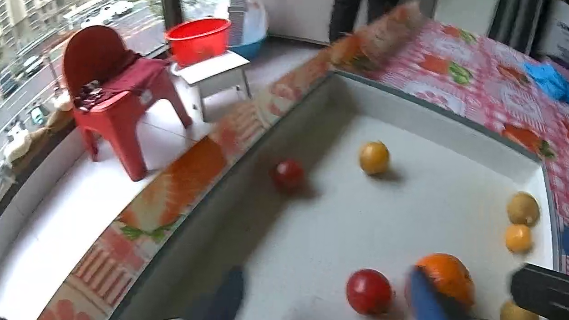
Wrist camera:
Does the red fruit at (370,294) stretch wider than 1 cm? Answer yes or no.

yes

